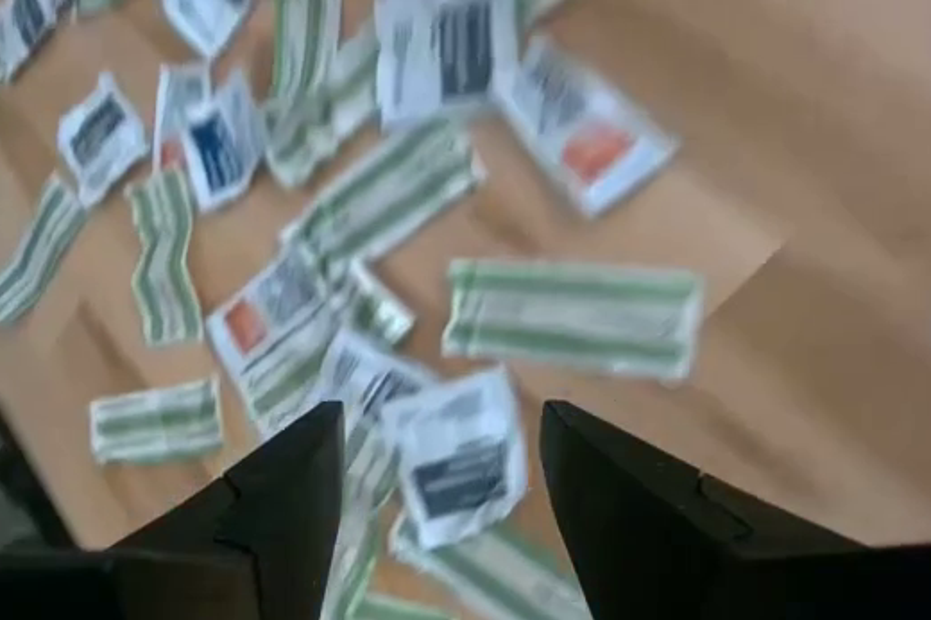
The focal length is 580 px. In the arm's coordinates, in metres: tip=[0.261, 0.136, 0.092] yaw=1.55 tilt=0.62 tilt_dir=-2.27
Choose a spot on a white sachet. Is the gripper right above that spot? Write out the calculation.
White sachet: pixel (452, 454)
Spot straight below the gripper: (571, 379)
Gap right in the image: about -0.041 m
Gap up in the image: about -0.029 m
Image right, in the arm's axes = (cos(yaw), sin(yaw)) = (cos(1.55), sin(1.55)) = (0.021, 1.000)
Image up, in the arm's axes = (-sin(yaw), cos(yaw)) = (-1.000, 0.021)
Move = gap right * image right + gap up * image up = -0.041 * (0.021, 1.000) + (-0.029) * (-1.000, 0.021) = (0.028, -0.042) m
Target = tip + move = (0.261, 0.136) + (0.028, -0.042) = (0.289, 0.094) m
Length of the move = sqrt(0.028^2 + (-0.042)^2) = 0.050 m
Lined up (within 0.02 m)? 0.050 >= 0.02, so no
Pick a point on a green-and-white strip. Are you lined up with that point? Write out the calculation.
Green-and-white strip: pixel (570, 318)
Spot straight below the gripper: (571, 379)
Gap right in the image: about 0.000 m
Gap up in the image: about 0.021 m
Image right, in the arm's axes = (cos(yaw), sin(yaw)) = (cos(1.55), sin(1.55)) = (0.021, 1.000)
Image up, in the arm's axes = (-sin(yaw), cos(yaw)) = (-1.000, 0.021)
Move = gap right * image right + gap up * image up = 0.000 * (0.021, 1.000) + 0.021 * (-1.000, 0.021) = (-0.021, 0.000) m
Target = tip + move = (0.261, 0.136) + (-0.021, 0.000) = (0.240, 0.136) m
Length of the move = sqrt((-0.021)^2 + 0.000^2) = 0.021 m
Lined up (within 0.02 m)? 0.021 >= 0.02, so no
